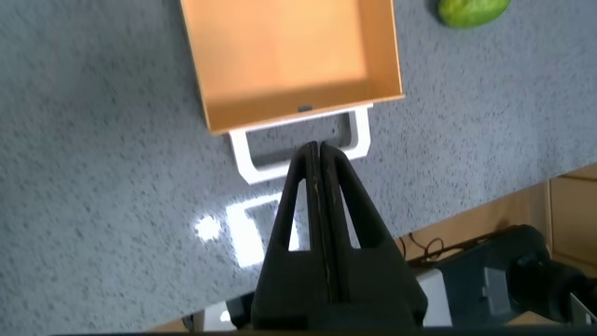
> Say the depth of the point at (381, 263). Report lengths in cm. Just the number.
7.4
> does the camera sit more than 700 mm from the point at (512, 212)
yes
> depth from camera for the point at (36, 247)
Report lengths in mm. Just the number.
275
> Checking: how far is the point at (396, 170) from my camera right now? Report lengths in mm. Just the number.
384
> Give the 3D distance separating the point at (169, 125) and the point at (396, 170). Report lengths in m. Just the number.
0.273
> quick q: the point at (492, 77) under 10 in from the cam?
no
